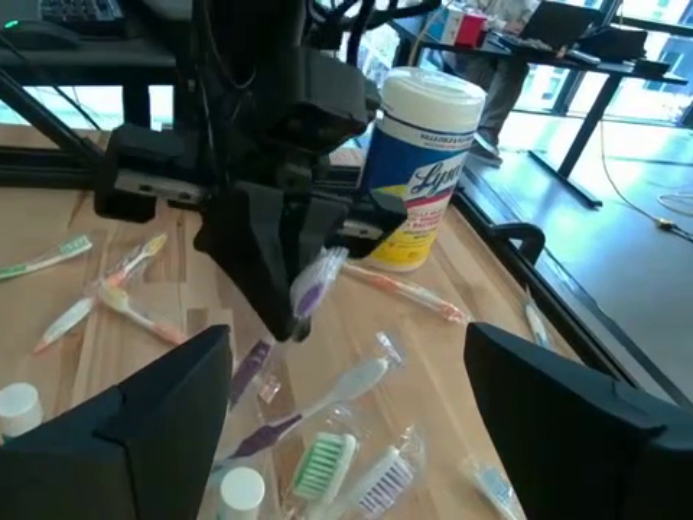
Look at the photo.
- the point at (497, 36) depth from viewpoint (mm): 2386
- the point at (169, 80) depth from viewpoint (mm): 872
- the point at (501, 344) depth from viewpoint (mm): 93
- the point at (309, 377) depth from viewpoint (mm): 417
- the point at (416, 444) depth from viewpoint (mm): 388
